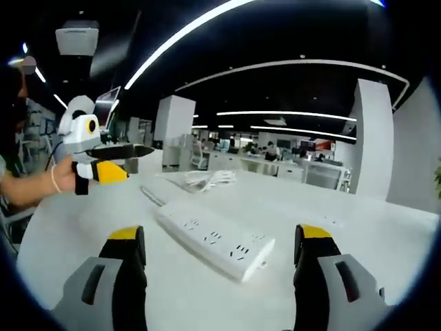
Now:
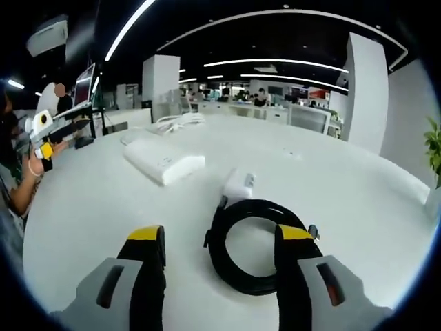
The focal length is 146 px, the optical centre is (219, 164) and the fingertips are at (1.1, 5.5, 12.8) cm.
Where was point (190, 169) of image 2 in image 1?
[263, 257]
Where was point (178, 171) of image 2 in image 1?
[256, 263]
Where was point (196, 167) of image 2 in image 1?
[267, 253]
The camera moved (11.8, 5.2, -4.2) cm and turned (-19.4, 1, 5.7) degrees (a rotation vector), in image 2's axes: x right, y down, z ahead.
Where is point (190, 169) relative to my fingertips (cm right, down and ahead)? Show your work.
In image 1: (263, 257)
Lens distortion: too large to triangulate
Depth by eye: about 24.2 cm
Right of the camera = (x - centre x) * depth / focal length = (190 - 219) * 24.2 / 146 = -4.8 cm
Down from the camera = (y - centre y) * depth / focal length = (169 - 164) * 24.2 / 146 = 0.8 cm
Offset = (right, down, depth) - fingertips = (-4.8, 0.8, 24.2) - (1.1, 5.5, 12.8) = (-5.9, -4.7, 11.4) cm
Would the fingertips close on that exact spot? no
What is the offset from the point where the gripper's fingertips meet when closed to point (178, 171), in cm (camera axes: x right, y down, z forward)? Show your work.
In image 1: (256, 263)
Lens distortion: too large to triangulate
Depth by eye: about 22.2 cm
Right of the camera: about -6.4 cm
Down from the camera: about 1.1 cm
Offset = (right, down, depth) - fingertips = (-6.4, 1.1, 22.2) - (1.1, 5.5, 12.8) = (-7.5, -4.4, 9.4) cm
Would the fingertips close on that exact spot? no
